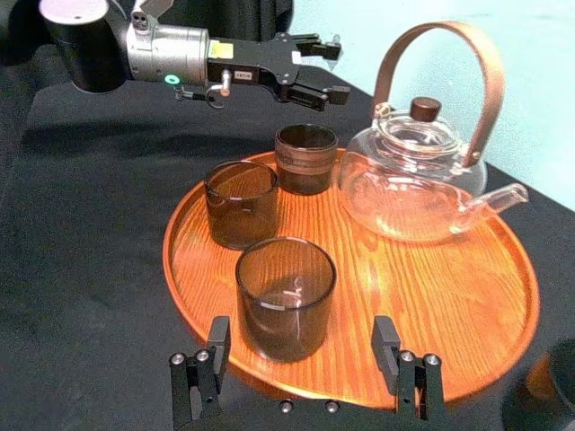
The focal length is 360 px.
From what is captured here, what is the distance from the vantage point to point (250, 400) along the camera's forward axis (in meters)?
0.223

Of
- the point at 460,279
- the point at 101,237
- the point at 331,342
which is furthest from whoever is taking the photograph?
the point at 101,237

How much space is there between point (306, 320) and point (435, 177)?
0.590ft

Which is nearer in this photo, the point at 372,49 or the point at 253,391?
the point at 253,391

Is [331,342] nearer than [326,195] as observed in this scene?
Yes

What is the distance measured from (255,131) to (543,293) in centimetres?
42.3

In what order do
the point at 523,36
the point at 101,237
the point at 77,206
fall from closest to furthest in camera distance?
the point at 101,237 → the point at 77,206 → the point at 523,36

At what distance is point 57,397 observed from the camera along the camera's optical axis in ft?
0.724

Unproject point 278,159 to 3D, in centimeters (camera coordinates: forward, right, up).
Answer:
(40.0, -1.3, 7.0)

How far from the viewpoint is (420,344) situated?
0.258 meters

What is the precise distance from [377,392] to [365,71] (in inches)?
25.88

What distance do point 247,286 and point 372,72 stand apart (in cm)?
59.7

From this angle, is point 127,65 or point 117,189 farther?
point 117,189

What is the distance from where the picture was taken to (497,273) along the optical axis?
317 millimetres

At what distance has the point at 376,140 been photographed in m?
0.346

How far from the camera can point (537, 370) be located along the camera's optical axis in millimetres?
196

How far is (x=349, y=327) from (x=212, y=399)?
149 millimetres

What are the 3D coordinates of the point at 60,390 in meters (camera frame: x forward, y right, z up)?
(0.224, -0.147, -0.109)

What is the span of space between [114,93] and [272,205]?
1.734ft

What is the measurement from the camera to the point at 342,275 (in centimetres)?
31.1

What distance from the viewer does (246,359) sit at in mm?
242

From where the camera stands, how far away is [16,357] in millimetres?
241

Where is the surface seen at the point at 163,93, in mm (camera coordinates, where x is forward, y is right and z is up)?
(681, -245, 247)
